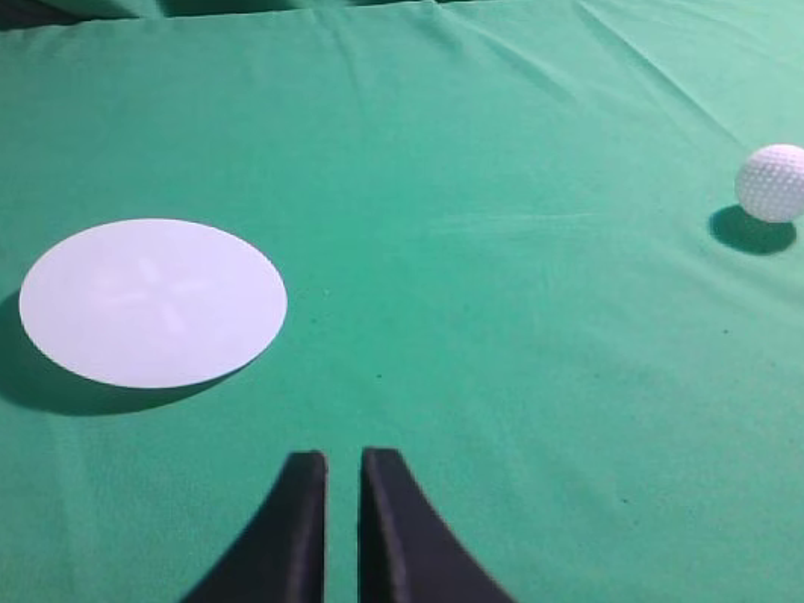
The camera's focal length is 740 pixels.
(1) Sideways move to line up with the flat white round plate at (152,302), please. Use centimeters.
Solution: 8.6 left
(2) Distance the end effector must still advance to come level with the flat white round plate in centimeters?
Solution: 21.7
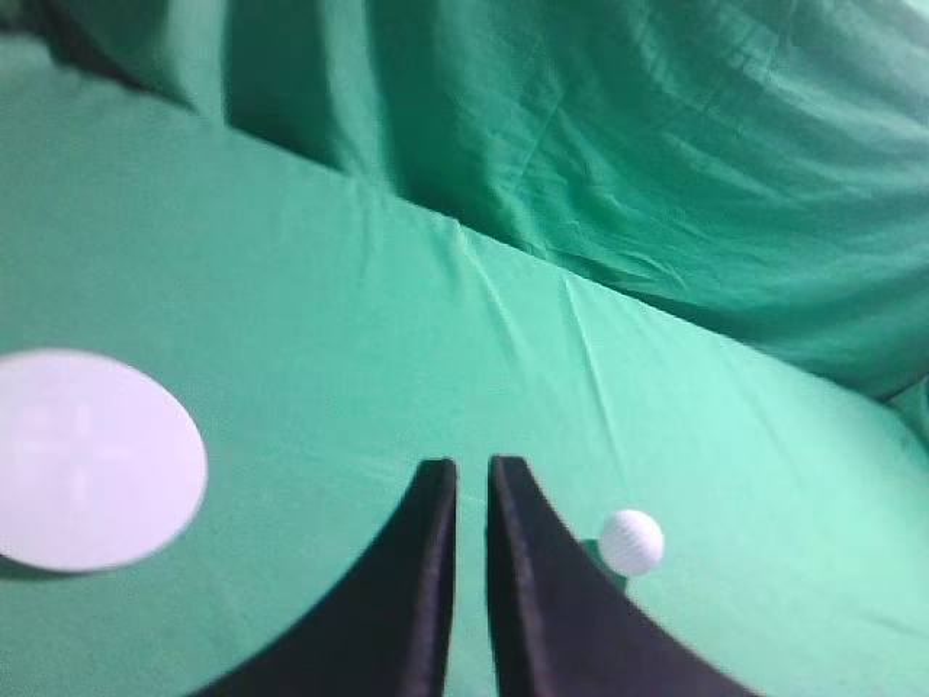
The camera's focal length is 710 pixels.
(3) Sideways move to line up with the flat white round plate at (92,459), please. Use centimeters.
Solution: 17.6 left
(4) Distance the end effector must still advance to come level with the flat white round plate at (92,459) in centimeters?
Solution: 18.7
